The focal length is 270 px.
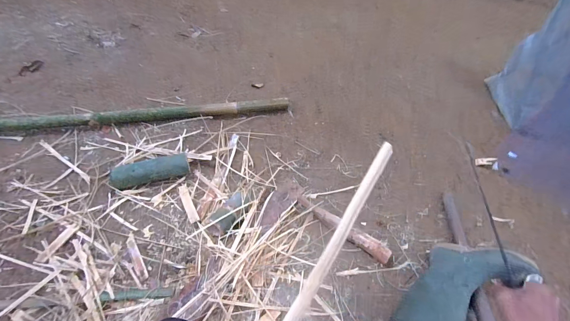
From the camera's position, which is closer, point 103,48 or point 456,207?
point 456,207

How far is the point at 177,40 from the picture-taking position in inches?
77.57

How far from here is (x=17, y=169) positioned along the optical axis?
1.01 m

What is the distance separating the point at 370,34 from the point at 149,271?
7.178 feet

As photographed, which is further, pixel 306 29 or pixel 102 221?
pixel 306 29

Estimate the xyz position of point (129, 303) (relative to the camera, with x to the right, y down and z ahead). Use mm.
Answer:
(-412, 376, 719)

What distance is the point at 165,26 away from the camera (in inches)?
82.07

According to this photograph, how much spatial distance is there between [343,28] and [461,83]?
99.9cm

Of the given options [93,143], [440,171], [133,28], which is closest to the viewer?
[93,143]

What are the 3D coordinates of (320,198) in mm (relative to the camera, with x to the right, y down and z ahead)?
(137, 146, 1058)

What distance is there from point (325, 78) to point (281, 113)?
0.47 m

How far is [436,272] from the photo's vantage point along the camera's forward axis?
2.609 ft

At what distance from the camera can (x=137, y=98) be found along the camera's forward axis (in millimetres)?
1425

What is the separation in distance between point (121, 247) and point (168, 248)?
0.451 feet

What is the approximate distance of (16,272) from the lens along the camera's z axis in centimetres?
73.2

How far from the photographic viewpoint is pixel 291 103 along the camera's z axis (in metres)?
1.49

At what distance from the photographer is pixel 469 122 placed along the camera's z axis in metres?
1.53

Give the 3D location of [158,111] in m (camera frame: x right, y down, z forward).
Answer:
(-0.597, -0.230, 1.282)

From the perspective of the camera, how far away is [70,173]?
1022mm

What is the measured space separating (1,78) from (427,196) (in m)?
2.11

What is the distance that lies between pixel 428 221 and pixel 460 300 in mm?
326

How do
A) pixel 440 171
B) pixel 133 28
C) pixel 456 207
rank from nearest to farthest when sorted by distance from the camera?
pixel 456 207 → pixel 440 171 → pixel 133 28

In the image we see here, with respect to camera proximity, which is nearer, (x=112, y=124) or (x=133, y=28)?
(x=112, y=124)
